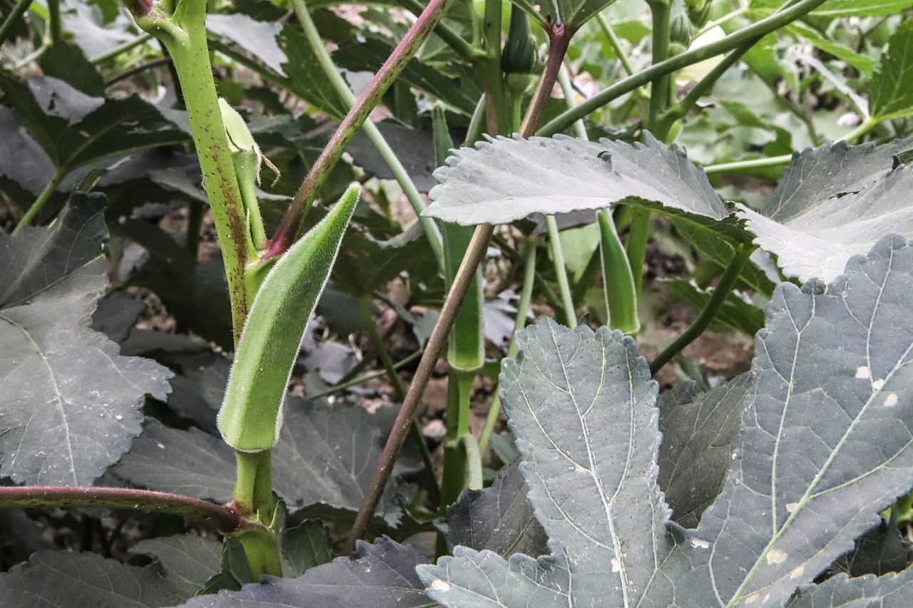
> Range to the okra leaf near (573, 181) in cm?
48.9 centimetres
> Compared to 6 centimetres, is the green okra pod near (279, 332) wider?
nope
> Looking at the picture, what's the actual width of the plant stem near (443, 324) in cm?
0.7 centimetres
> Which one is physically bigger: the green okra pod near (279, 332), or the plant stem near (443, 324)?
the plant stem
